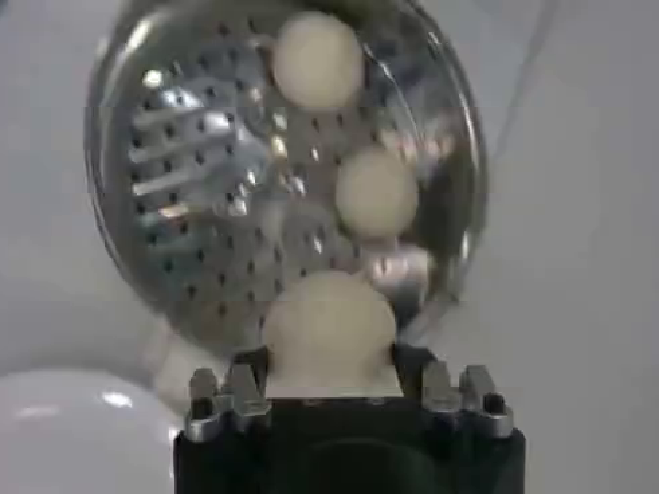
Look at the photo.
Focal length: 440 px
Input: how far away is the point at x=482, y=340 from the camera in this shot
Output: 60.7 cm
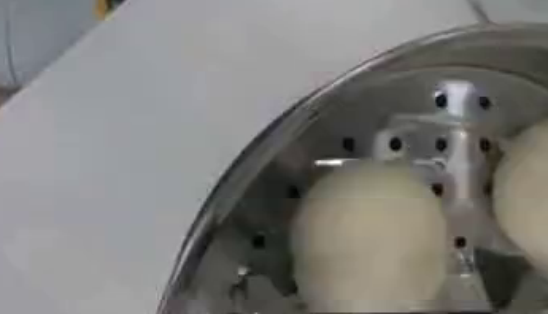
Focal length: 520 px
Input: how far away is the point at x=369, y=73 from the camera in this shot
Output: 18.3 cm
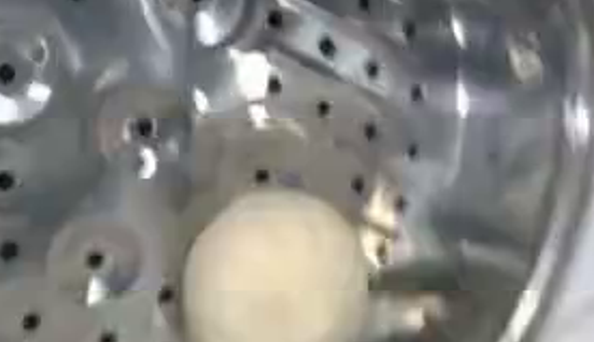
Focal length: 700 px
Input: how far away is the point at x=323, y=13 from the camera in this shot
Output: 27.9 cm
